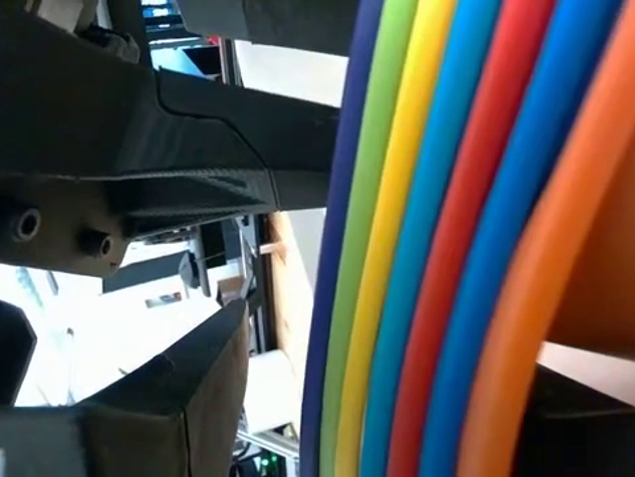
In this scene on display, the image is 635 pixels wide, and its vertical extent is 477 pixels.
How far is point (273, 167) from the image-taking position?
3.68 inches

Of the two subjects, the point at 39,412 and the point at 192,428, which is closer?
the point at 39,412

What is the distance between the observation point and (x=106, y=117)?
0.081m

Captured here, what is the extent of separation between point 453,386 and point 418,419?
0.034 ft

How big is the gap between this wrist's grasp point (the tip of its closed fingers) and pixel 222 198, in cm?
4.0

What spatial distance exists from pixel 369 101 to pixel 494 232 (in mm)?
24

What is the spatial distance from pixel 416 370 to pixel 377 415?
1.1cm

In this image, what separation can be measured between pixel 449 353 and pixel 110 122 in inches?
2.91

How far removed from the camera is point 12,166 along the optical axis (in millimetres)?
69

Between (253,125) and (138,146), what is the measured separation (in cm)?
2.5

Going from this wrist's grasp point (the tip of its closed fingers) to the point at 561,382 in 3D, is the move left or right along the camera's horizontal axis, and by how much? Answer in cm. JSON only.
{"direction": "right", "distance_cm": 3.5}

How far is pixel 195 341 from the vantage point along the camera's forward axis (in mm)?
77

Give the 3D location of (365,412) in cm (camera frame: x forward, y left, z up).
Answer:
(7.2, -0.8, -2.9)

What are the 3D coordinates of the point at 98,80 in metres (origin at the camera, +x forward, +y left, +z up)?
(0.078, 0.042, 0.030)

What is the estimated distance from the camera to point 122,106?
83mm

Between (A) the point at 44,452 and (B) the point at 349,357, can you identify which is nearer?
(A) the point at 44,452

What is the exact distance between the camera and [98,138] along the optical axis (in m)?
0.080

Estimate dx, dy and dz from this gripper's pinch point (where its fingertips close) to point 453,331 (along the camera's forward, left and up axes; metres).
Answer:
(-0.048, -0.017, 0.006)

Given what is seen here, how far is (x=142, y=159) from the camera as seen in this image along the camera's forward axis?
0.089 m

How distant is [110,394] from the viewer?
2.30 inches

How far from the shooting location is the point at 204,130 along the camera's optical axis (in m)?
0.091

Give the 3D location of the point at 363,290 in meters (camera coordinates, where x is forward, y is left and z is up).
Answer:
(0.066, -0.007, -0.008)

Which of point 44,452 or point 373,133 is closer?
point 44,452
